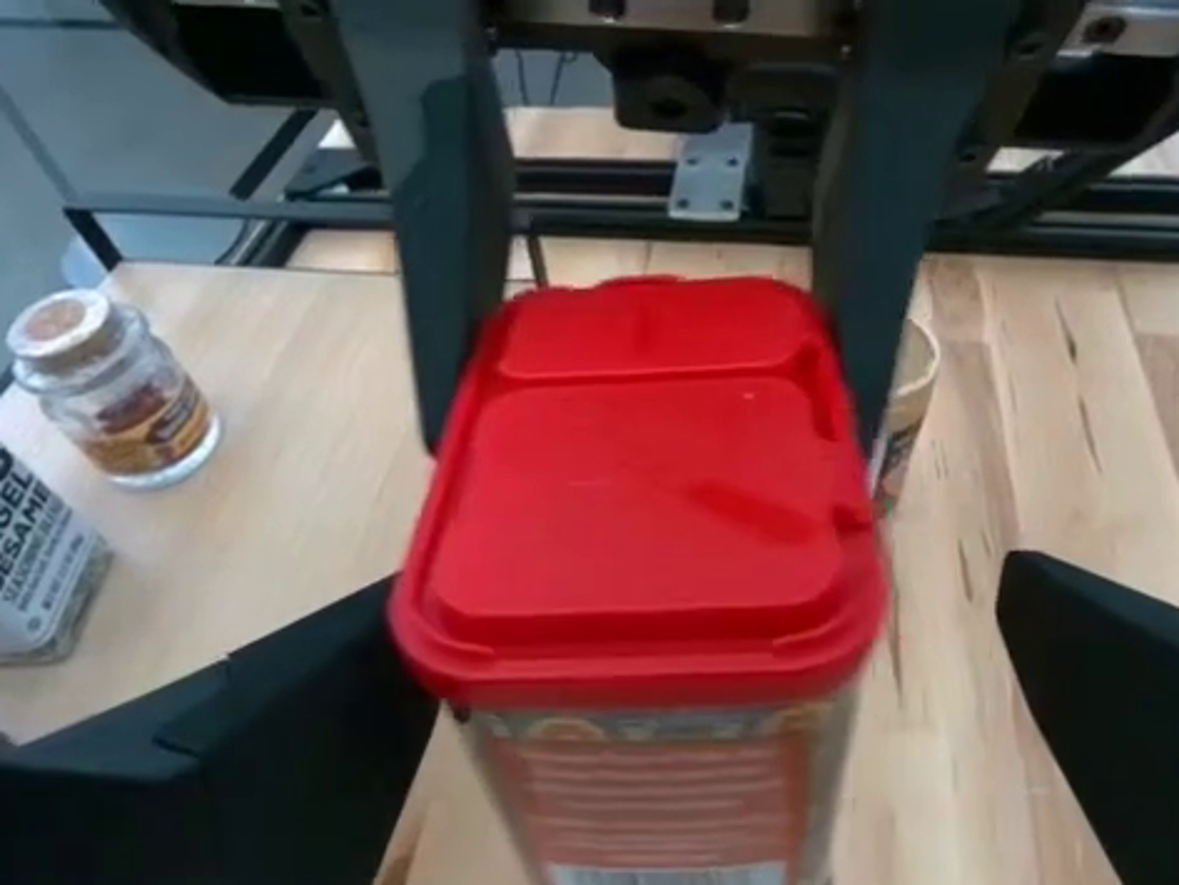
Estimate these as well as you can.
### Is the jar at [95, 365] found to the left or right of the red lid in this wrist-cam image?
left

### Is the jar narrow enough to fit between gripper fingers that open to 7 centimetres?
yes

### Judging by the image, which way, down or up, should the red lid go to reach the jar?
up

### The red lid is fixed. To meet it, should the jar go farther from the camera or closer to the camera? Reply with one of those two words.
closer

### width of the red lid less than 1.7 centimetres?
no

